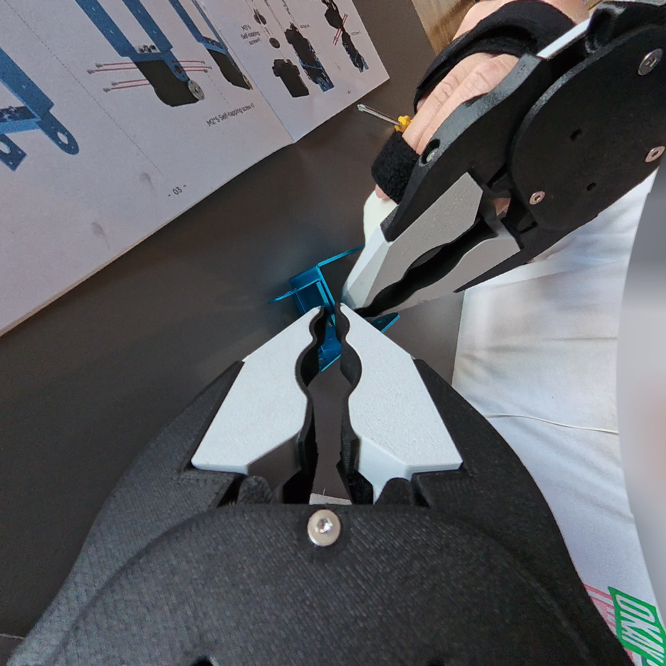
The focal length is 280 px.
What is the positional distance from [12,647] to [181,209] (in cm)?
15.2

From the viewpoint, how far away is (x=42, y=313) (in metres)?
0.093

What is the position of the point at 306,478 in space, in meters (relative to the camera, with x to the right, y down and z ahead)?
(-0.014, 0.079, 0.151)

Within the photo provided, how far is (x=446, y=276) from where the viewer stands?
0.507ft

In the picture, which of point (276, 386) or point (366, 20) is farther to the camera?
point (366, 20)

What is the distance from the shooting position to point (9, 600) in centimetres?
7.9

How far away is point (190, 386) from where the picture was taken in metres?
0.120

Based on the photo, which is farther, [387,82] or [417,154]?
[387,82]

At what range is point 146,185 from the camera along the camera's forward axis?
0.117 m

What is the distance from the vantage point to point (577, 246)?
276mm

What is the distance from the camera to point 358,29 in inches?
10.83

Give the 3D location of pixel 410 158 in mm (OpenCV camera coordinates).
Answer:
(35, -77, 124)

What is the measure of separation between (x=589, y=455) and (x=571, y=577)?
7.97 inches

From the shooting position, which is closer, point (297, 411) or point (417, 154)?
point (297, 411)

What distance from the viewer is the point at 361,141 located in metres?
0.248

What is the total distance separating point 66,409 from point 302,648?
0.103m

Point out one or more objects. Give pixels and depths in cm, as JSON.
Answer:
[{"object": "small screwdriver", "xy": [382, 117], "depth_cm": 27.7}, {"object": "open manual", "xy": [144, 126], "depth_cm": 11.8}, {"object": "white garment", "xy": [540, 360], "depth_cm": 24.2}, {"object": "blue bracket", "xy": [309, 288], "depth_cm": 15.8}]

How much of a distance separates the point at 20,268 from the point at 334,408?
14.9 cm
